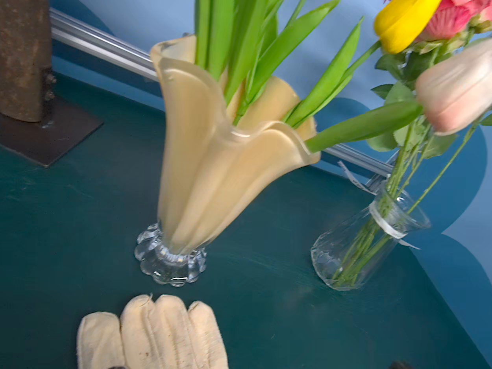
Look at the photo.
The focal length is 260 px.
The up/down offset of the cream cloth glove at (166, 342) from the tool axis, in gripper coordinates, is 13.5 cm down.
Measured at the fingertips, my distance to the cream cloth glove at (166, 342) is 20.1 cm.
